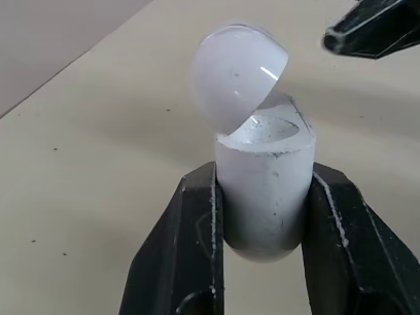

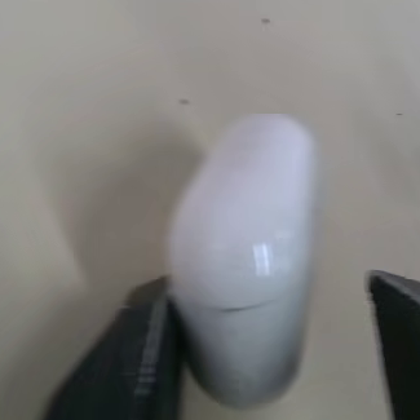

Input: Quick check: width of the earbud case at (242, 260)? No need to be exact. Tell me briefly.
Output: The earbud case at (242, 260) has a width of 24 millimeters.
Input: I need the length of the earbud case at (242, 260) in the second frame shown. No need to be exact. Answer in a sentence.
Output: Tip to tip, the earbud case at (242, 260) in the second frame shown measures about 57 millimeters.
